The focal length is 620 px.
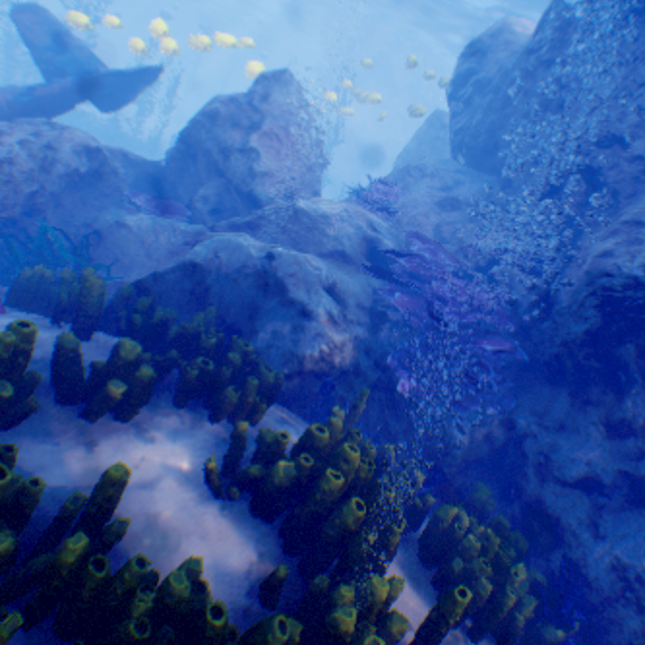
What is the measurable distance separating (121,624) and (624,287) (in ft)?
17.3

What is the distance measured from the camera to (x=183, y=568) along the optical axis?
3.98 metres

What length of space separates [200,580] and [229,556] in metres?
0.65

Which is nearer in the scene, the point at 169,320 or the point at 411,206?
the point at 169,320

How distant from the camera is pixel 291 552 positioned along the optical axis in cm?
487

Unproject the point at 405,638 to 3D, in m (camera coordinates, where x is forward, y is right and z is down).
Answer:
(4.80, 0.65, 2.19)

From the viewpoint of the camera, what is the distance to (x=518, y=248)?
8.92 meters

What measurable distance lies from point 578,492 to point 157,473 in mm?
4317

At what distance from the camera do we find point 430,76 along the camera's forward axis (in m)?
19.7

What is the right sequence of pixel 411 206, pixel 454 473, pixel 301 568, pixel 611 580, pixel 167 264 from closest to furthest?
pixel 301 568 → pixel 611 580 → pixel 454 473 → pixel 167 264 → pixel 411 206

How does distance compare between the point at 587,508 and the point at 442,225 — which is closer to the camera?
the point at 587,508

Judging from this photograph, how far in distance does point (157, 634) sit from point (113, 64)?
138ft

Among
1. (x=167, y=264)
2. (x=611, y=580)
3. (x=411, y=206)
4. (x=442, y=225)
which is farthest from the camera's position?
(x=411, y=206)

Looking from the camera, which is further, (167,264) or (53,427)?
(167,264)

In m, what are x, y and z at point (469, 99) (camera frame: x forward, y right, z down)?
(13.28, 3.40, -5.14)

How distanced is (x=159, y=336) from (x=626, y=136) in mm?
6767

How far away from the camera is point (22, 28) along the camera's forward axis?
47.0 feet

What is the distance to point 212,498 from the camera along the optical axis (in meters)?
5.06

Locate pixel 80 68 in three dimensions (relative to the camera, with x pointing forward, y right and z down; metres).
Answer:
(14.63, -5.51, -5.99)

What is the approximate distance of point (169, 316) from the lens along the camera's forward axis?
22.7 ft

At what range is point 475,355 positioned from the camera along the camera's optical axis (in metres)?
7.19

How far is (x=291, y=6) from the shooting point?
49861mm

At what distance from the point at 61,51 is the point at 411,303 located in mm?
11318
